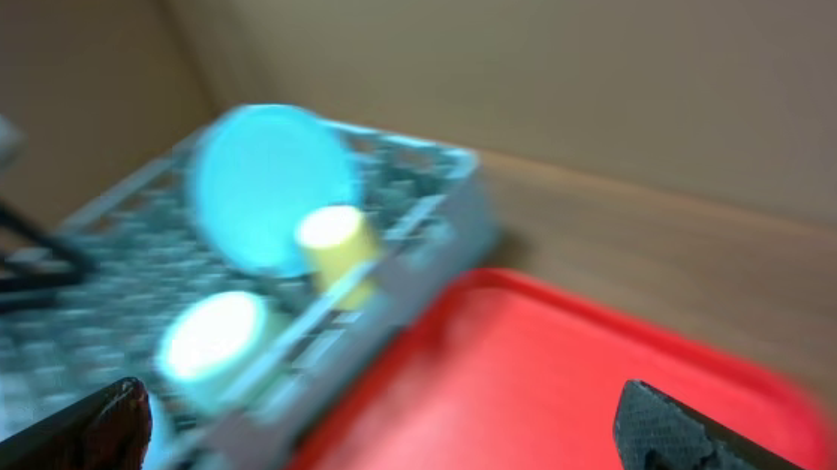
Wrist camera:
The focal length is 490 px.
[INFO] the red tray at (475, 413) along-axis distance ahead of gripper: 22.3 centimeters.
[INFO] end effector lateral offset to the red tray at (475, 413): 7.3 centimeters right.
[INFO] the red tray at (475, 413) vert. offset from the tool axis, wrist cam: 23.2 centimeters down.
